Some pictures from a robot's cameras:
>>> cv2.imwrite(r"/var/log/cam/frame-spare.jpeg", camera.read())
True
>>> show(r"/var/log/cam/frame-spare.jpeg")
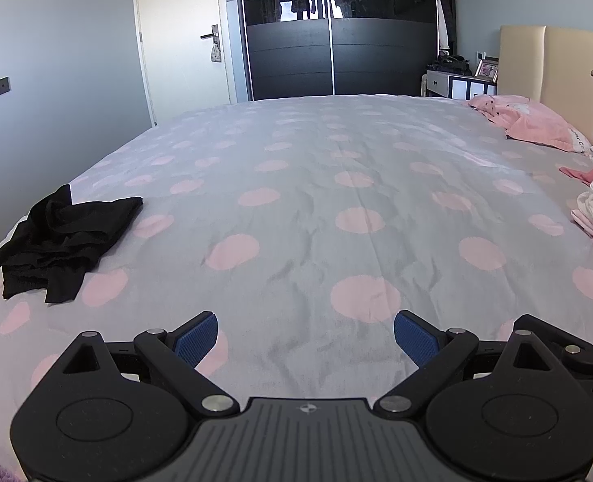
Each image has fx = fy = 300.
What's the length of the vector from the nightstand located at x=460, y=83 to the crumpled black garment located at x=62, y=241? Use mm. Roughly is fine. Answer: 1984
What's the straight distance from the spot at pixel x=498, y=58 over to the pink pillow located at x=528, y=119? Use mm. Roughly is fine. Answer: 1015
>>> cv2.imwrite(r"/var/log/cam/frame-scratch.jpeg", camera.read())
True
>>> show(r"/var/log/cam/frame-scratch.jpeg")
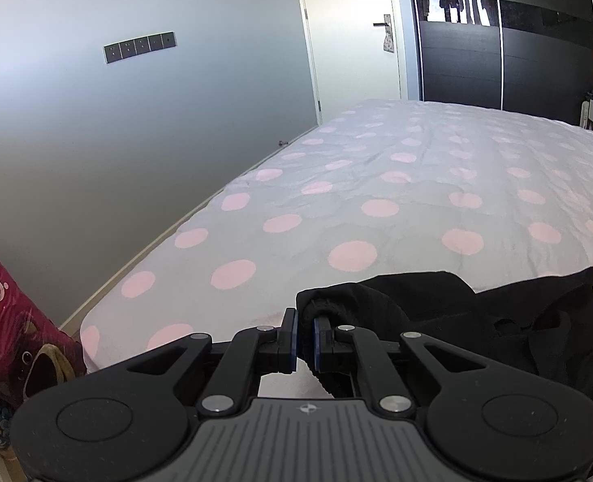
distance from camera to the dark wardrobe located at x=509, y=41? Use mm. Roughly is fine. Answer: 1515
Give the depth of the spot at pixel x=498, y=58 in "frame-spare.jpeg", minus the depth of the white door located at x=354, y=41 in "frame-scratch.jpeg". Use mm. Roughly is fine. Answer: -740
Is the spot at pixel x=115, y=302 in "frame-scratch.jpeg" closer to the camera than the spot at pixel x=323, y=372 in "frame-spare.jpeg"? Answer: No.
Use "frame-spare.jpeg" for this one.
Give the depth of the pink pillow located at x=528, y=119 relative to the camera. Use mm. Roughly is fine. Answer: 830
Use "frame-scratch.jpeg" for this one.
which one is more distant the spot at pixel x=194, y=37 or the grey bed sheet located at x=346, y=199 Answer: spot at pixel x=194, y=37
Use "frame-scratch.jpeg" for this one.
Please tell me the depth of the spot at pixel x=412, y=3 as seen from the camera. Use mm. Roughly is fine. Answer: 1704
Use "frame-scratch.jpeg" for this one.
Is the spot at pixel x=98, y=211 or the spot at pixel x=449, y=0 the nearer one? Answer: spot at pixel x=98, y=211
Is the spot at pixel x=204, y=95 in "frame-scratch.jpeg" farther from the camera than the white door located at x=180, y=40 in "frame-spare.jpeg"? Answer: No.
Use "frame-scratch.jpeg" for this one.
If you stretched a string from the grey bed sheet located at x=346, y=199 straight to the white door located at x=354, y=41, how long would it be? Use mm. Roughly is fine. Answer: 2228
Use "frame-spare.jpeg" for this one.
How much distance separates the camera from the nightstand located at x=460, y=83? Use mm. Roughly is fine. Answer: 1464
